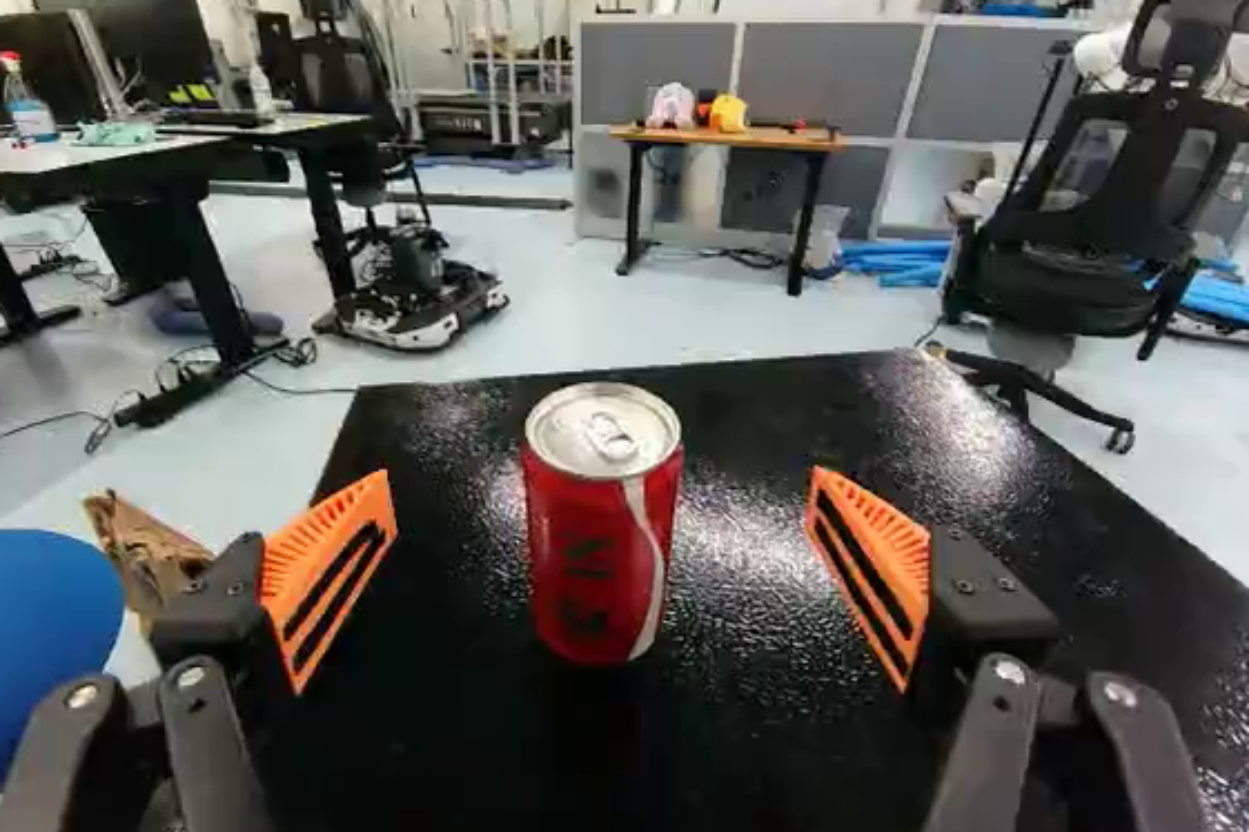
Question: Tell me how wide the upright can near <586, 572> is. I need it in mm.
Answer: Probably around 53 mm.

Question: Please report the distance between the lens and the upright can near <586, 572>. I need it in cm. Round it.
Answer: Roughly 19 cm from the viewpoint.

